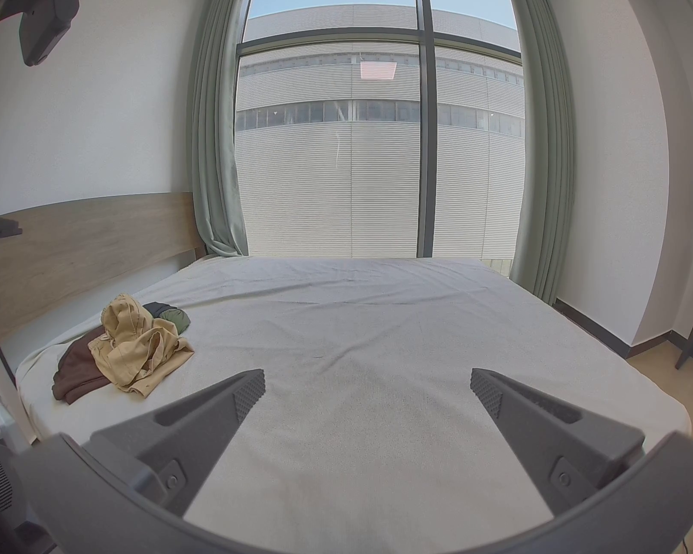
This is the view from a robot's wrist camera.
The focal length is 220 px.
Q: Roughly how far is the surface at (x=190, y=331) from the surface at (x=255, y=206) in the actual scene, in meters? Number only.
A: 1.13
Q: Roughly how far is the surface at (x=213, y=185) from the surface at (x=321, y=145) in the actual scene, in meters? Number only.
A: 0.79
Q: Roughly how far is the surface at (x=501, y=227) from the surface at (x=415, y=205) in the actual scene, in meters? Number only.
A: 0.66
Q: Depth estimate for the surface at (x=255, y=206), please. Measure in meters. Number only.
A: 1.54
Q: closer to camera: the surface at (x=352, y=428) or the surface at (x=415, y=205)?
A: surface at (x=352, y=428)
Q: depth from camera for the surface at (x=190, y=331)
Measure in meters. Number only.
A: 0.65
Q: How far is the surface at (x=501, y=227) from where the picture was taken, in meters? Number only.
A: 1.34
